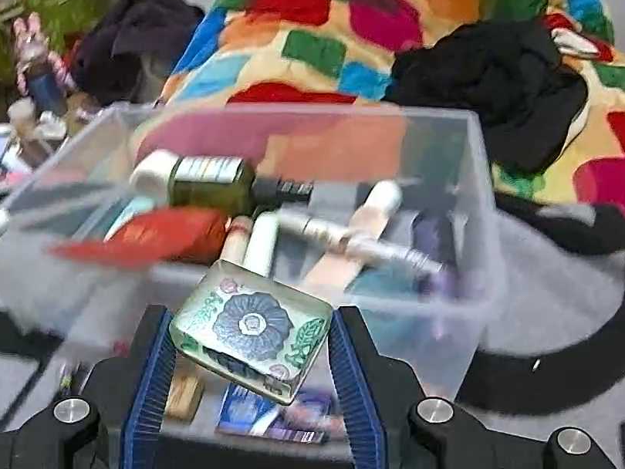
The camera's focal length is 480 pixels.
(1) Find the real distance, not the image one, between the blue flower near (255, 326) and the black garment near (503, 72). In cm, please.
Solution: 66.0
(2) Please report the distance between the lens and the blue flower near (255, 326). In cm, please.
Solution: 11.6
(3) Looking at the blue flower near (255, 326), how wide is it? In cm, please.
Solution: 1.8
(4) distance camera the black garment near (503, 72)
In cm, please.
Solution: 61.1
